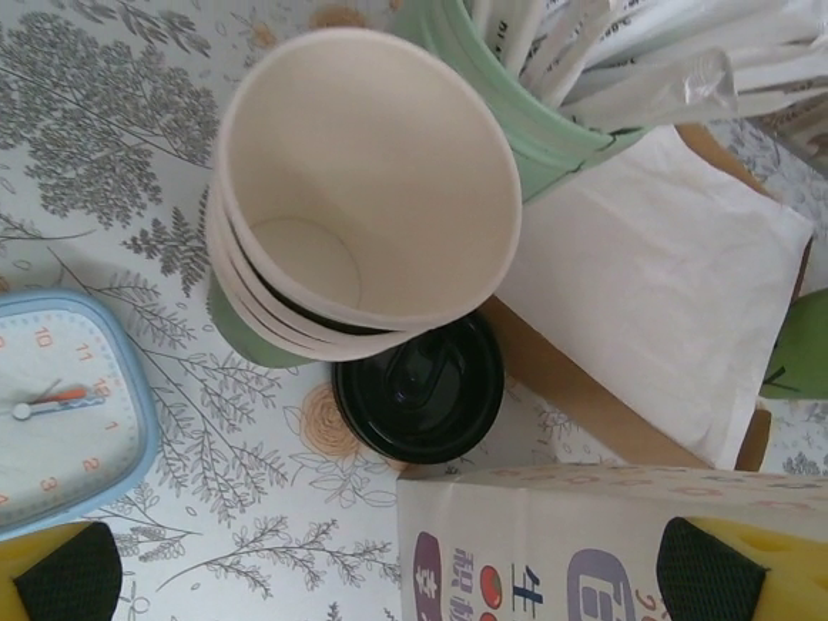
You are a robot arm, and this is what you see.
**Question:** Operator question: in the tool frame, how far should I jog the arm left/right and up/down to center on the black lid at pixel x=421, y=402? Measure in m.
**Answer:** right by 0.021 metres; down by 0.086 metres

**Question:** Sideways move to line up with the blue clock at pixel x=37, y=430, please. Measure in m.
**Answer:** left by 0.135 metres

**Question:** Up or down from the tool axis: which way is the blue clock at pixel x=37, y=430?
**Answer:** down

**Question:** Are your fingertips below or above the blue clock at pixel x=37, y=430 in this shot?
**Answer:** below

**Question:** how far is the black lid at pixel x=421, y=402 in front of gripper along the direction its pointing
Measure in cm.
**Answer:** ~18.3 centimetres

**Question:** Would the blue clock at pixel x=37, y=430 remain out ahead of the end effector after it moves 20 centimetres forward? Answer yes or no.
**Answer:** no

